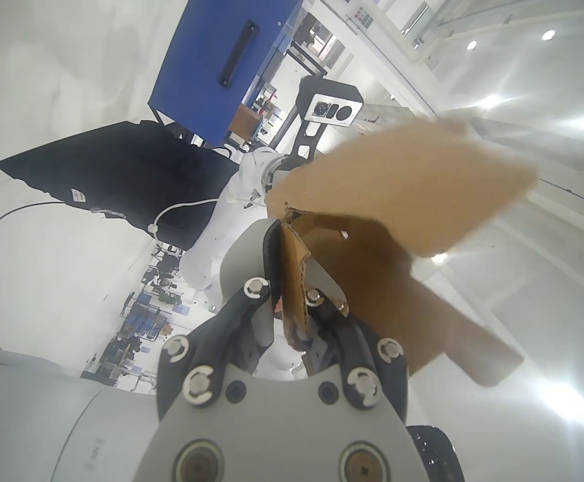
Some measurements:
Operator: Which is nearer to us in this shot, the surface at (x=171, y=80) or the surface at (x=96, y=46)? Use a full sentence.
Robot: Comparing how far the surface at (x=171, y=80) and the surface at (x=96, y=46) are from the camera, the nearer is the surface at (x=96, y=46).
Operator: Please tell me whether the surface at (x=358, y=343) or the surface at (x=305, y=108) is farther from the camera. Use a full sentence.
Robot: Ranking the surface at (x=358, y=343) and the surface at (x=305, y=108) by depth, the farther comes out as the surface at (x=305, y=108).
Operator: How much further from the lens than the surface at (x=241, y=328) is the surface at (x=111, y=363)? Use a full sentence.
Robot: The extra depth of the surface at (x=111, y=363) over the surface at (x=241, y=328) is 4548 millimetres.
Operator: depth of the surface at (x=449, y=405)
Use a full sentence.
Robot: The surface at (x=449, y=405) is at a depth of 3358 millimetres.
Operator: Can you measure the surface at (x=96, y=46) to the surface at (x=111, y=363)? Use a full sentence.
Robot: The surface at (x=96, y=46) and the surface at (x=111, y=363) sit about 6436 millimetres from each other.
